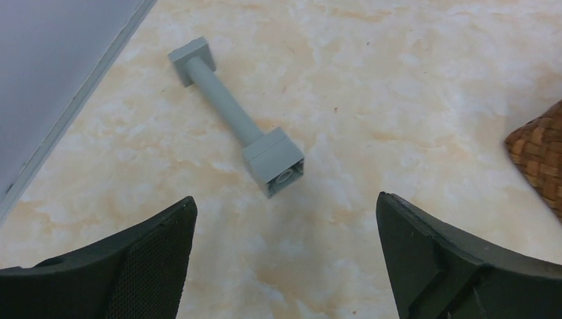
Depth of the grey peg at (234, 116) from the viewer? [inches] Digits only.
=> 9.1
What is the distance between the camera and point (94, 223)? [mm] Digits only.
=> 228
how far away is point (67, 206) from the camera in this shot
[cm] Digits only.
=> 23.4
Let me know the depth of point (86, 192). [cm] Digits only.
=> 23.8
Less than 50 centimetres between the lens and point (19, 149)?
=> yes
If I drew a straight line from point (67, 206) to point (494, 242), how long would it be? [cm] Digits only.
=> 29.9
